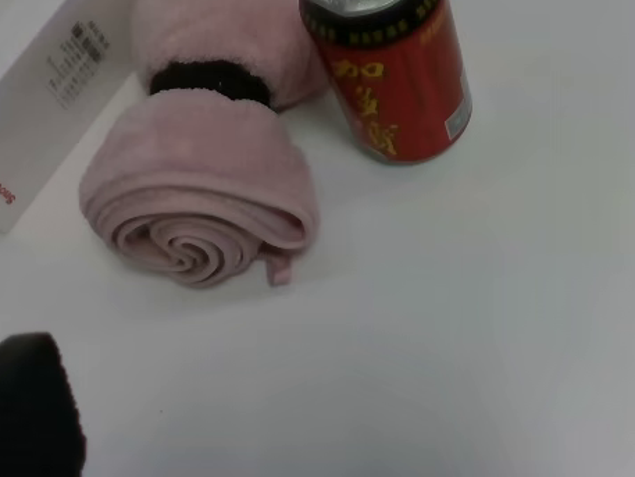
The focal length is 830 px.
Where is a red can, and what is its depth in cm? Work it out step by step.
Location: (374, 7)
Edge pixels: (328, 69), (451, 13)
Apparent size = sqrt((451 - 328)^2 + (69 - 13)^2) = 135 px
Real size ≈ 5.3 cm
Distance = focal length * real size / apparent size = 830 * 5.3 / 135 = 32.6 cm
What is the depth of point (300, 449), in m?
0.33
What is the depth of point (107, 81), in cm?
44.7
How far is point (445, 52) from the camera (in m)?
0.34
